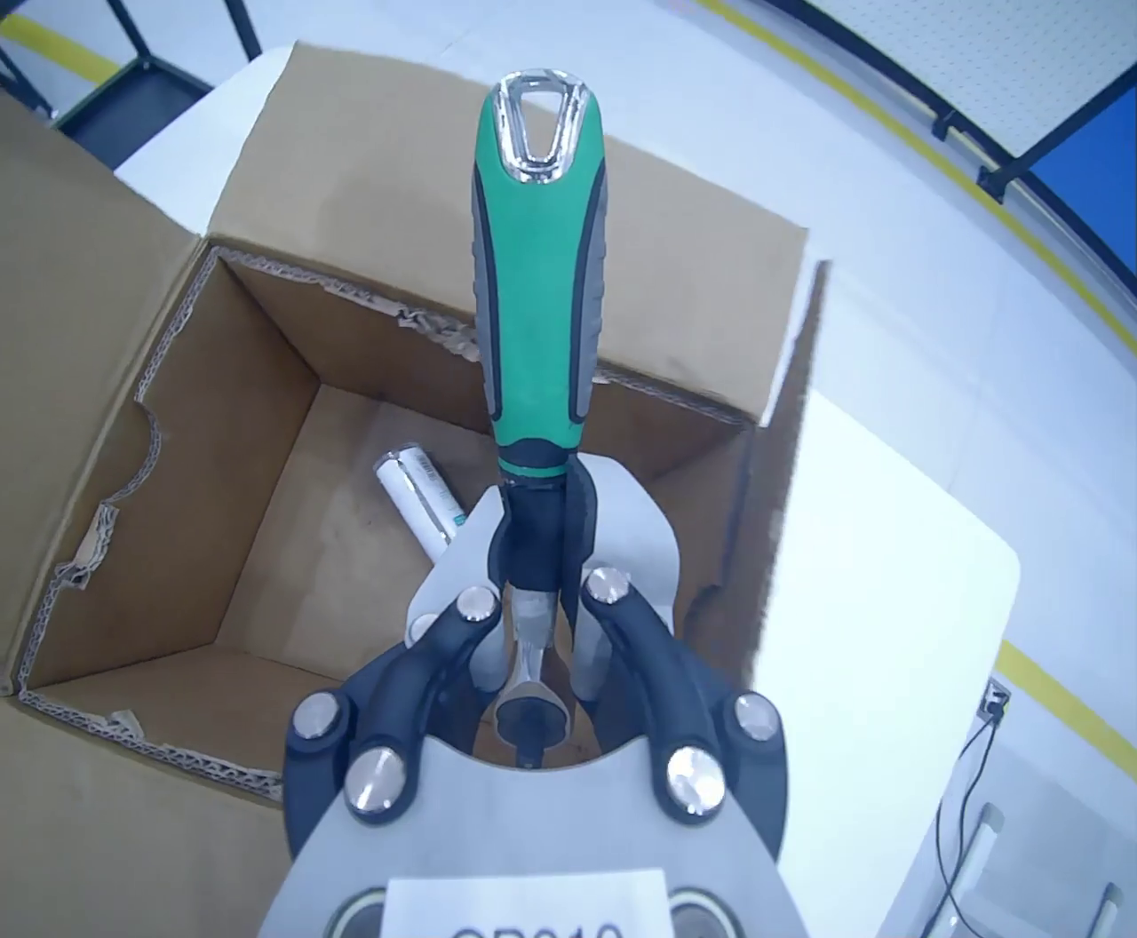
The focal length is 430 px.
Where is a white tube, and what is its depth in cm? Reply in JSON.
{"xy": [416, 495], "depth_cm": 31.6}
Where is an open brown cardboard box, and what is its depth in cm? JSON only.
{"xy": [115, 293], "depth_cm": 19.4}
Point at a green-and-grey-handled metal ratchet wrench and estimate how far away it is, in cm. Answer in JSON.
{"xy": [537, 293], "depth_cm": 8.7}
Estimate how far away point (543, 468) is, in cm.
10.8
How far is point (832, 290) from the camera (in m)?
1.326
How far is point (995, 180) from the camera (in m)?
1.506
